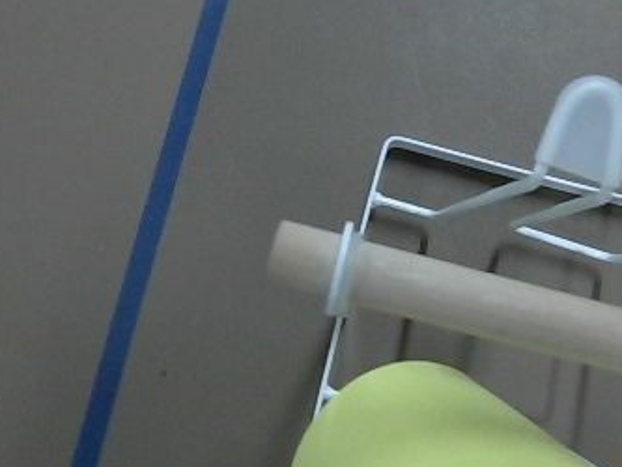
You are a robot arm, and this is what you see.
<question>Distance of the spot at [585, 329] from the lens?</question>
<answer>The camera is 17.6 cm from the spot at [585, 329].</answer>
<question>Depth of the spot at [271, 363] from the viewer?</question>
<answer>35.2 cm or so.</answer>
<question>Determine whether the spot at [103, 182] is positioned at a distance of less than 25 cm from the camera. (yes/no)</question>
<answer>no</answer>
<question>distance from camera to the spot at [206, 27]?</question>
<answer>37.0 cm, roughly.</answer>
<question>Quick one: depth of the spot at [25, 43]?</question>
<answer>37.4 cm.</answer>
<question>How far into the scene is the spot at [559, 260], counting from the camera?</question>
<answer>The camera is 34.7 cm from the spot at [559, 260].</answer>
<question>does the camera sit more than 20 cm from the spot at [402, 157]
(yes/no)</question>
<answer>yes</answer>
